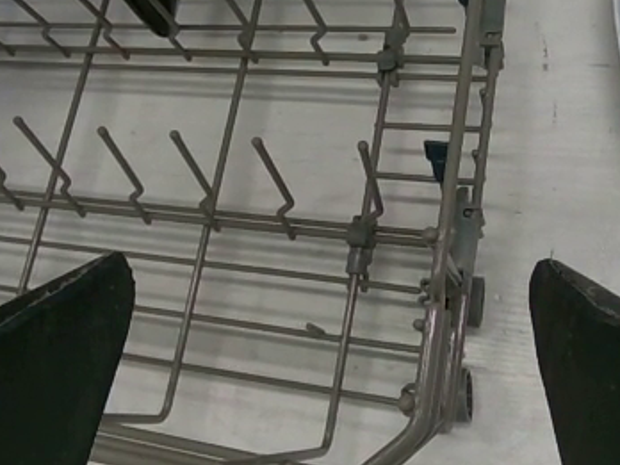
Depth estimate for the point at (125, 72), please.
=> The point at (125, 72) sits 47.2 cm from the camera.
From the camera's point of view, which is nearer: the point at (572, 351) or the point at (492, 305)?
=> Of the point at (572, 351) and the point at (492, 305), the one in front from the camera's view is the point at (572, 351).
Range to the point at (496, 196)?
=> The range from the camera to the point at (496, 196) is 38.1 cm.
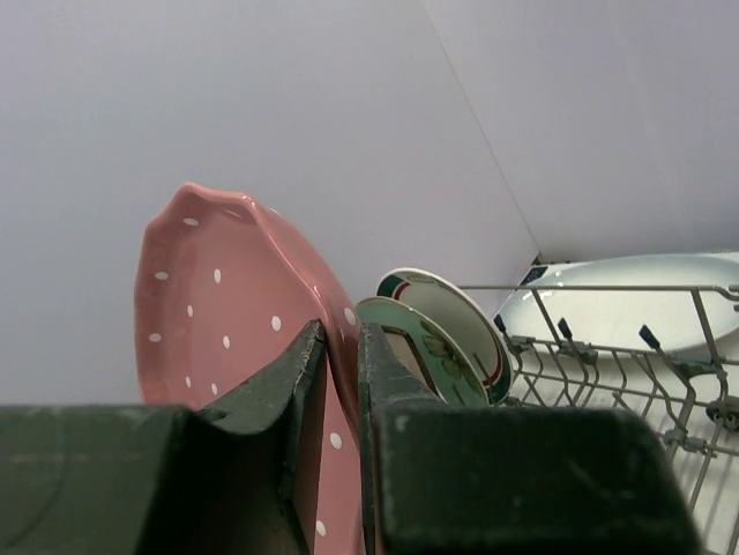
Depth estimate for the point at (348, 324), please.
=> The point at (348, 324) sits 14.4 cm from the camera.
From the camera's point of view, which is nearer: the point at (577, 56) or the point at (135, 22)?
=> Of the point at (577, 56) and the point at (135, 22), the one in front from the camera's view is the point at (135, 22).
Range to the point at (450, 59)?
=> The range from the camera to the point at (450, 59) is 73.4 cm.
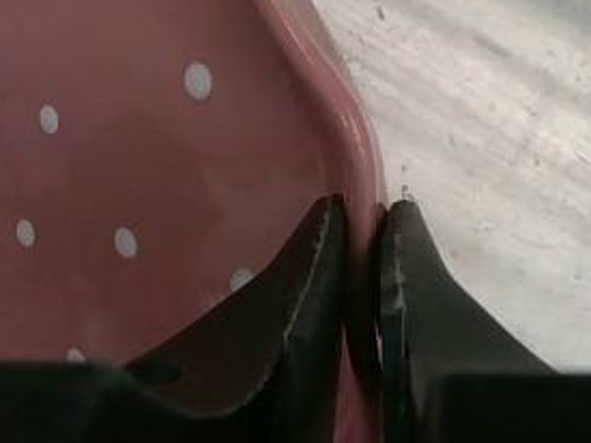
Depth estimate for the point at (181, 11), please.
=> The point at (181, 11) sits 17.4 cm from the camera.
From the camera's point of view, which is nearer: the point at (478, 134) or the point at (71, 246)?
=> Of the point at (478, 134) and the point at (71, 246), the one in front from the camera's view is the point at (71, 246).
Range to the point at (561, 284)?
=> The range from the camera to the point at (561, 284) is 26.8 cm.
